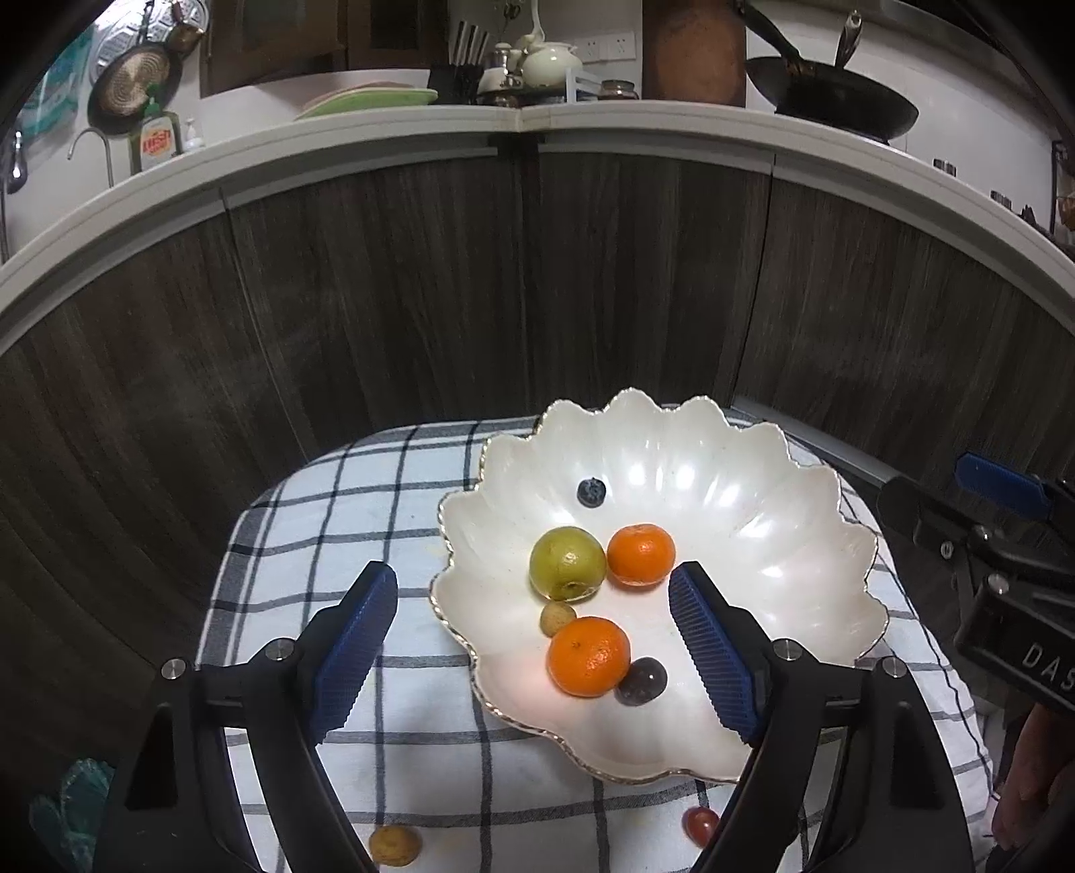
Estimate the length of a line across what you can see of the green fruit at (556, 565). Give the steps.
Real size ≈ 4.8 cm
Opposite edges: (529, 565), (607, 565)
Apparent size = 607 − 529 = 78 px
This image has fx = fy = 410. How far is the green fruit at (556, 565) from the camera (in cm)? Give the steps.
Depth = focal length × real size ÷ apparent size = 410 × 4.8 ÷ 78 = 25.2 cm
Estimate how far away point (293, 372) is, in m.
0.43
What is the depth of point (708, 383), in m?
0.56
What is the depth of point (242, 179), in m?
0.27
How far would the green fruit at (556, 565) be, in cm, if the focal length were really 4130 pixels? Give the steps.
Depth = focal length × real size ÷ apparent size = 4130 × 4.8 ÷ 78 = 254.2 cm
